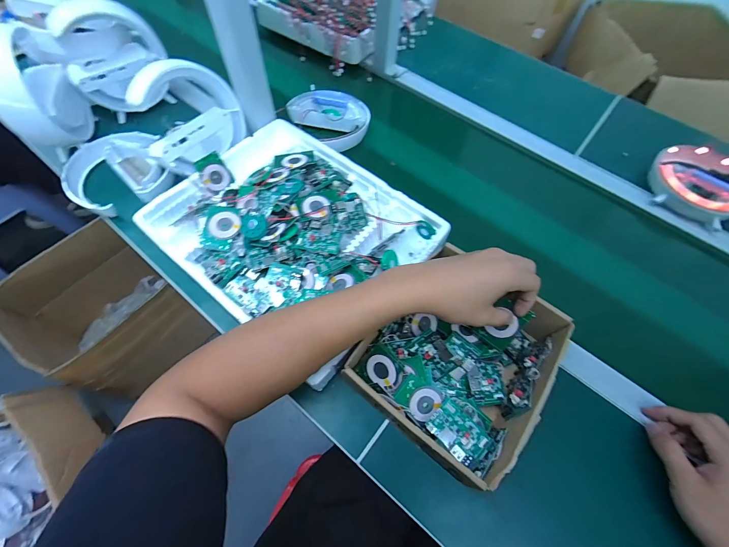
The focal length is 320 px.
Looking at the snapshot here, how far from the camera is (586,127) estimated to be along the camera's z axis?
635 millimetres

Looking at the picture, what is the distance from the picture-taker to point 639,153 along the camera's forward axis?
591 millimetres

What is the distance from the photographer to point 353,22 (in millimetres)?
688

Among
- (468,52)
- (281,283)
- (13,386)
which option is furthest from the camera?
(13,386)

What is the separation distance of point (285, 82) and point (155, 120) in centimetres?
29.2

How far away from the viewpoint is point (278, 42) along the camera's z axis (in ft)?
2.331

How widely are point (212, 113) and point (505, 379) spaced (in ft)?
1.836

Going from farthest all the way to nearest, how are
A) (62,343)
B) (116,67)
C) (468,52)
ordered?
(62,343), (468,52), (116,67)

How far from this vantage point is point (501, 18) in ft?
4.231

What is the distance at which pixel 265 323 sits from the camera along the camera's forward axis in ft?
1.042

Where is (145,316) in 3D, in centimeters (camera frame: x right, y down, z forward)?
(-59.6, 11.8, 86.8)

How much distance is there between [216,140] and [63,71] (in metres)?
0.278

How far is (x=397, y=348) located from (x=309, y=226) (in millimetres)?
197

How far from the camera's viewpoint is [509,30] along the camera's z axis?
1.308 meters

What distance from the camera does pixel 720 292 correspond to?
0.667 m

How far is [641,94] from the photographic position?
1.123m

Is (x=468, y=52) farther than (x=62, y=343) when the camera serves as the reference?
No

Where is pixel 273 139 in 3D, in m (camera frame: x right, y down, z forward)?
(-0.145, -0.214, 0.509)

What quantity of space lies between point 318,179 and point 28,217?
120.3 centimetres

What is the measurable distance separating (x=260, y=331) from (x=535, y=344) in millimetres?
344

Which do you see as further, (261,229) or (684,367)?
(684,367)

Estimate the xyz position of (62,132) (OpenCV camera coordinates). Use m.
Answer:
(-0.461, -0.214, 0.487)

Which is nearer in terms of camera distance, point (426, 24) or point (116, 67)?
point (116, 67)
